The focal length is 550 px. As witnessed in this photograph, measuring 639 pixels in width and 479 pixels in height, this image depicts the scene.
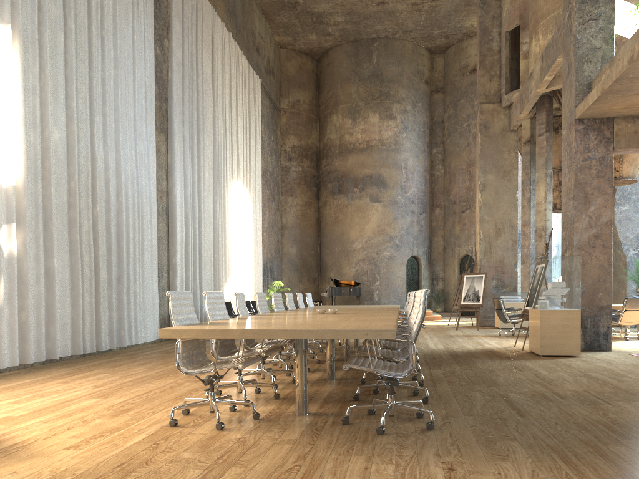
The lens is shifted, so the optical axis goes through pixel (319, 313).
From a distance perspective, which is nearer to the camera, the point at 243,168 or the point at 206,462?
the point at 206,462

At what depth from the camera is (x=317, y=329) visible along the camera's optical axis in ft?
11.7

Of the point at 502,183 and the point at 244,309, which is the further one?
the point at 502,183

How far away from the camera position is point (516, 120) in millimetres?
15007

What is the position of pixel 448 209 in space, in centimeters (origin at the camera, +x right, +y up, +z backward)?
(564, 452, -2390)

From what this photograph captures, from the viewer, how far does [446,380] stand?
6197mm

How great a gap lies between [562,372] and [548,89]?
8701 mm

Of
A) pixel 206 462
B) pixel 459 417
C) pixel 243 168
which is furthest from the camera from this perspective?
pixel 243 168

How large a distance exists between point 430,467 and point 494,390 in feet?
8.81

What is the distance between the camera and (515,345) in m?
9.96

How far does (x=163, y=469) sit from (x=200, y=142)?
1186cm

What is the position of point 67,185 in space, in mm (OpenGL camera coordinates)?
(-3827, 1947, -8334)

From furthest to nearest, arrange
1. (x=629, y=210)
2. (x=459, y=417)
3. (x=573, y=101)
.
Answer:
1. (x=629, y=210)
2. (x=573, y=101)
3. (x=459, y=417)

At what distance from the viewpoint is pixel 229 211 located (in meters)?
16.0

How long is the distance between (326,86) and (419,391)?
70.0ft

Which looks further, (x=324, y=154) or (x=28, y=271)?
(x=324, y=154)

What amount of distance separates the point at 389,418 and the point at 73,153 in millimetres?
6721

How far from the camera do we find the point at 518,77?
16994 millimetres

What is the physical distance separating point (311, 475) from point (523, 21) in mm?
15946

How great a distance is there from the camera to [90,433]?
13.0 feet

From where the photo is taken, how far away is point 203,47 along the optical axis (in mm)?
13970

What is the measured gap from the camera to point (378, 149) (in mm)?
22802

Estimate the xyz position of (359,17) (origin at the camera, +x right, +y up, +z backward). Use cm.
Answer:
(154, 1132, -2098)
